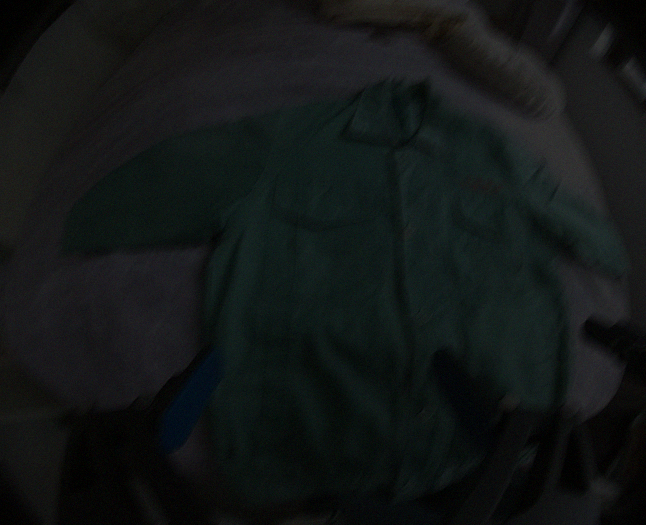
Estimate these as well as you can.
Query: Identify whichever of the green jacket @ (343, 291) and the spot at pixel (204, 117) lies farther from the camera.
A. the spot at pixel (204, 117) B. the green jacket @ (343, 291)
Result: A
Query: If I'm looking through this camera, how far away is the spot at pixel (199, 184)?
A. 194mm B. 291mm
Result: B
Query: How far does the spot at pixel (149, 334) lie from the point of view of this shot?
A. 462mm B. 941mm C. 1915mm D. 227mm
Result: D
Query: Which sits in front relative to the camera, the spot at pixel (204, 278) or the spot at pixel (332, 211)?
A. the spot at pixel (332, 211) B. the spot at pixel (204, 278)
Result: B
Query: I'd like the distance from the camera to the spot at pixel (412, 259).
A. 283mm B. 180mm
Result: A
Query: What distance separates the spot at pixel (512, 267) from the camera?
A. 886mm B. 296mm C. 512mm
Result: B
